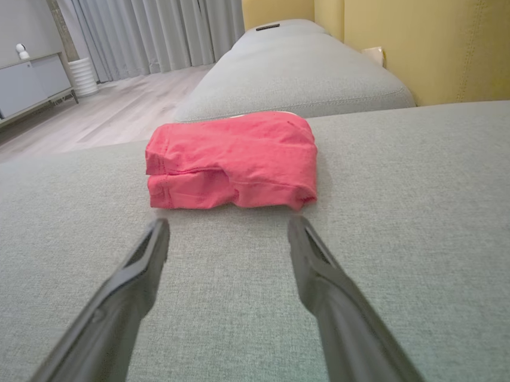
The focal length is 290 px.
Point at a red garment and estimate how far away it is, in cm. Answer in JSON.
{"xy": [238, 160], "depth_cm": 23.3}
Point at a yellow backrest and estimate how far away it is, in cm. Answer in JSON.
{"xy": [488, 30], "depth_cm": 46.1}
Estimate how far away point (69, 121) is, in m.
2.422
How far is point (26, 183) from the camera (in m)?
0.413
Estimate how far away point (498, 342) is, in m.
0.141
